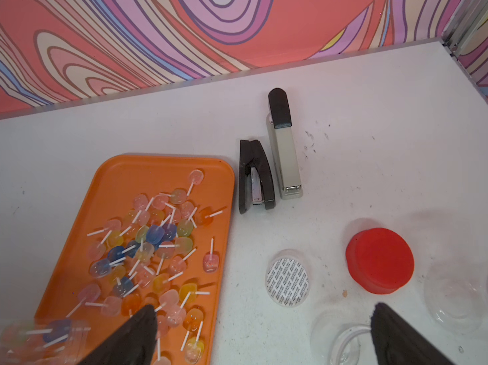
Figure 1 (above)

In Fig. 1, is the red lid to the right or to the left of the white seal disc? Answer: right
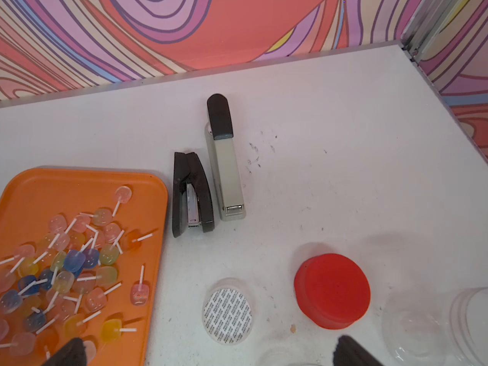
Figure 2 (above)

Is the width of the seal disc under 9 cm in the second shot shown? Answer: yes
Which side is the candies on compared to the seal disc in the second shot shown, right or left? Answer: left
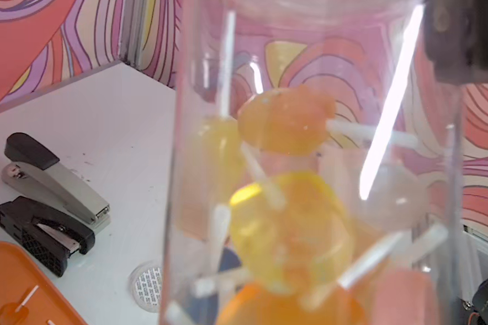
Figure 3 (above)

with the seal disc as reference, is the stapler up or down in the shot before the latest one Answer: up
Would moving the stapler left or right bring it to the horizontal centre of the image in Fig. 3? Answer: right
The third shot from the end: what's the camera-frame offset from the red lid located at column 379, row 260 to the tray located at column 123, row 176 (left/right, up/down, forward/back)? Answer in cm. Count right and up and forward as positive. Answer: (-35.5, +9.4, +9.8)
